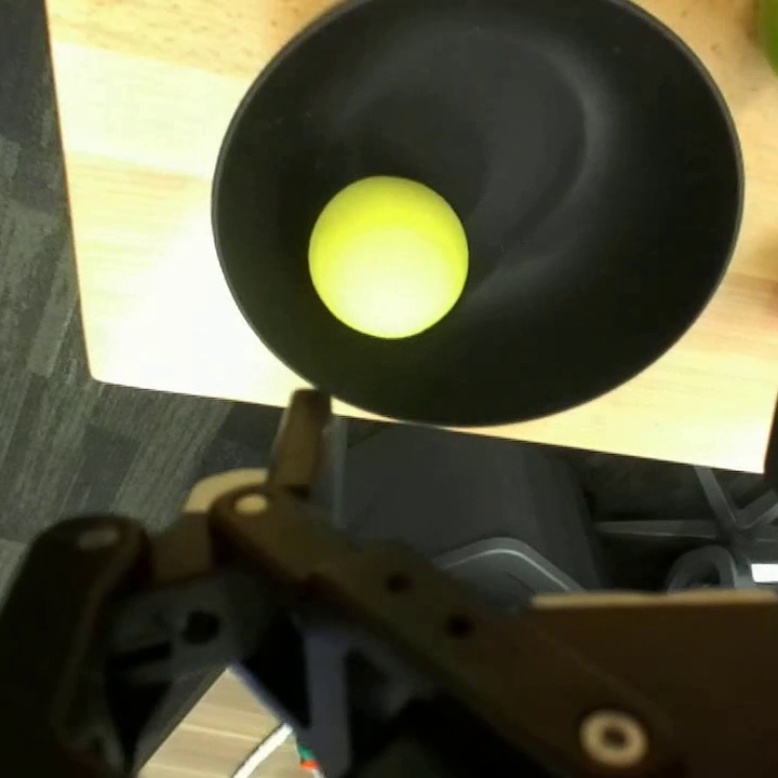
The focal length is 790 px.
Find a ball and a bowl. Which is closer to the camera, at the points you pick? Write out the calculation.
Ball: at (387, 256), depth ≈ 26.3 cm
Bowl: at (617, 228), depth ≈ 29.9 cm
Compare the depths: 26.3 < 29.9
Answer: ball
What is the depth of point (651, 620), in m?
0.093
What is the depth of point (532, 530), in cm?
131.7
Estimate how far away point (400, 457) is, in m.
1.571
